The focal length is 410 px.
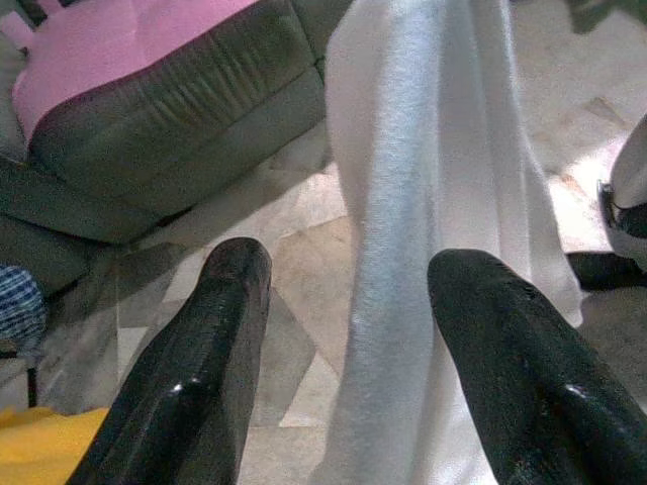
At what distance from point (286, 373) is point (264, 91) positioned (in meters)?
0.543

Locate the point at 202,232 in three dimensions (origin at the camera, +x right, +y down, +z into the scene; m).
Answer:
(-0.294, -0.023, 0.983)

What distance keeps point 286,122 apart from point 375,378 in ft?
2.775

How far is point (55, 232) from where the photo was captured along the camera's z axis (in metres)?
0.888

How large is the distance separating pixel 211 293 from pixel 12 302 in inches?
25.63

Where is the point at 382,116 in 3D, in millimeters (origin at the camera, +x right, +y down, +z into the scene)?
(13, -29, 94)

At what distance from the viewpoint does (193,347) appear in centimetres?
6.0

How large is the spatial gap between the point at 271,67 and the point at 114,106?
27.4cm

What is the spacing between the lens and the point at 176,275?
0.963 metres

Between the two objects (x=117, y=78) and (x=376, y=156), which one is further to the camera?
(x=117, y=78)

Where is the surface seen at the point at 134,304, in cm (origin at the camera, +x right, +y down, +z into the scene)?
(-45.4, 15.0, 97.3)

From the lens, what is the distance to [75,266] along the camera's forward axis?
97.2cm

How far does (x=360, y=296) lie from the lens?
9.0 cm

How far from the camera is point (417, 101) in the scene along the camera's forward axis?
3.67 inches

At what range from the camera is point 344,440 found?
0.084 metres

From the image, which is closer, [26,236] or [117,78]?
[117,78]

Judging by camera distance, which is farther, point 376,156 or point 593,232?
point 593,232

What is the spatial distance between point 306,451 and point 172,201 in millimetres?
587

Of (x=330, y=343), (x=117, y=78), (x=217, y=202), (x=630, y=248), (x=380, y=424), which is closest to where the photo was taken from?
(x=380, y=424)

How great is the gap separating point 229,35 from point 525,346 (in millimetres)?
717

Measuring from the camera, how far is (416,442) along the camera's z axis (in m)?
0.097

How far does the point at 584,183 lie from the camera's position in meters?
0.747

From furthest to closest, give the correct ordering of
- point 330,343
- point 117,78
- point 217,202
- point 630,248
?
point 217,202, point 330,343, point 117,78, point 630,248
